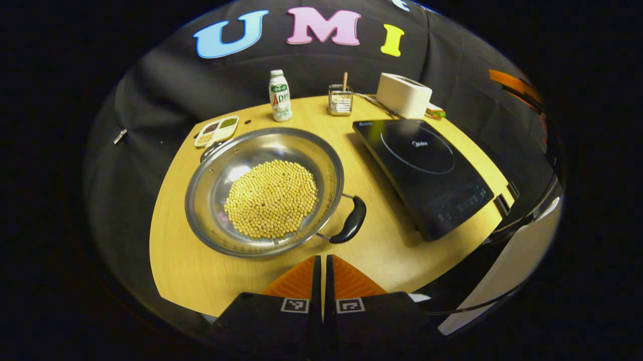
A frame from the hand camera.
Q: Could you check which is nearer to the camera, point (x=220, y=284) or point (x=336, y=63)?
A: Point (x=220, y=284)
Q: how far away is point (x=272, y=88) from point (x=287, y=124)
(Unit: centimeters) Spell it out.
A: Fourteen centimetres
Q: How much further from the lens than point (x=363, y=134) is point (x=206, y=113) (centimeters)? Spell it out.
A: Nineteen centimetres
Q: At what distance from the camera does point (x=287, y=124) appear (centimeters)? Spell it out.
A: Forty-seven centimetres
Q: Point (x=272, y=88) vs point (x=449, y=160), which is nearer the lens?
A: Point (x=449, y=160)
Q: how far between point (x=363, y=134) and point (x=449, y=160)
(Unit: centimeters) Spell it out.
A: Twenty-two centimetres
